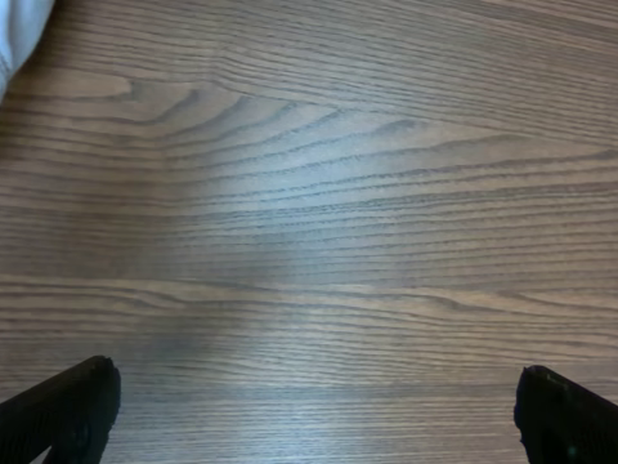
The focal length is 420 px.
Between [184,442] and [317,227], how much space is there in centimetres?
16.7

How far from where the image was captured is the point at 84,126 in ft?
0.825

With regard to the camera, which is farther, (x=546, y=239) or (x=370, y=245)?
(x=546, y=239)

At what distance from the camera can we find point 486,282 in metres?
0.314

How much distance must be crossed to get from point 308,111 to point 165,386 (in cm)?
20.2

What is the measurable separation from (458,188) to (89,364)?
0.273 m

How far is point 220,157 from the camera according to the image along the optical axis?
0.882 ft

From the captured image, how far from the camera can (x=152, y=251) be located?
26.4 cm

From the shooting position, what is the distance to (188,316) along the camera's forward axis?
0.271 metres

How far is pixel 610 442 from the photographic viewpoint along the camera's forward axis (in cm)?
6.5

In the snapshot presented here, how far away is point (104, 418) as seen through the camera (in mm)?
92

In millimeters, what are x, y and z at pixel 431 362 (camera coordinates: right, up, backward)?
(92, -98, -310)

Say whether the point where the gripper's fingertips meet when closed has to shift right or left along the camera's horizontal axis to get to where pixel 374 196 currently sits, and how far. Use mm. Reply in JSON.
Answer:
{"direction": "right", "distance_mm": 44}

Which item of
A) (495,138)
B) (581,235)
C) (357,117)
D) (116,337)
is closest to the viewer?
(116,337)

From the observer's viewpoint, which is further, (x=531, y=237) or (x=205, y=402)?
(x=531, y=237)

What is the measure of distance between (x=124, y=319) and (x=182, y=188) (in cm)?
8.9

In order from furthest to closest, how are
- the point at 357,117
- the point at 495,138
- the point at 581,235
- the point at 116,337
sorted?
the point at 581,235, the point at 495,138, the point at 357,117, the point at 116,337

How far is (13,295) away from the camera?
0.250 metres

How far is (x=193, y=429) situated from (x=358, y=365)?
4.69 inches

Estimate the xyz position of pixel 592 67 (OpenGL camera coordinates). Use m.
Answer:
(0.224, 0.130, -0.321)

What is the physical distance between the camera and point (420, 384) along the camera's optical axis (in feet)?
1.014

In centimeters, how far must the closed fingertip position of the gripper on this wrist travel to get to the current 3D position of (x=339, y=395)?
21.8

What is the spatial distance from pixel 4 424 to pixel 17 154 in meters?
0.231

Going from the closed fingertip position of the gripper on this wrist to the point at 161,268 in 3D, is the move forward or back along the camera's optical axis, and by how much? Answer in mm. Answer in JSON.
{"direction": "forward", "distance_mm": 171}

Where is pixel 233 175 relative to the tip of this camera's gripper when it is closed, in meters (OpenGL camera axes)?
(-0.050, 0.070, -0.176)

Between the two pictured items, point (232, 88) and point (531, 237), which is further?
point (531, 237)

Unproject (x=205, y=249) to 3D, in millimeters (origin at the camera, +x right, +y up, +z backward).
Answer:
(-66, -11, -271)
